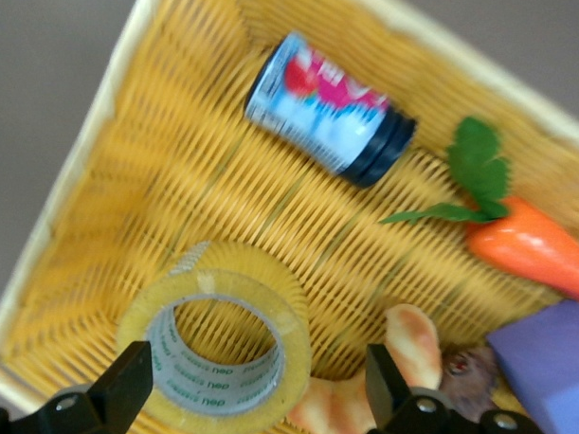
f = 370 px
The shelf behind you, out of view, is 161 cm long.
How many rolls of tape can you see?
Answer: There is one roll of tape.
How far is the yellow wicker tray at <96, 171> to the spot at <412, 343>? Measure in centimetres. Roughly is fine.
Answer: 21 centimetres
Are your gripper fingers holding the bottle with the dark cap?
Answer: No, they aren't.
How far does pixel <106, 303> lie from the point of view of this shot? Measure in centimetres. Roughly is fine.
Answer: 26 centimetres
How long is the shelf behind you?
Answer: 161 cm
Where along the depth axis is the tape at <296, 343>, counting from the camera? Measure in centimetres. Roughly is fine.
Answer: 20 centimetres
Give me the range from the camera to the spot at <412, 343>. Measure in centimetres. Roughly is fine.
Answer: 23 centimetres
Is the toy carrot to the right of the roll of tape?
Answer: Yes, it is.
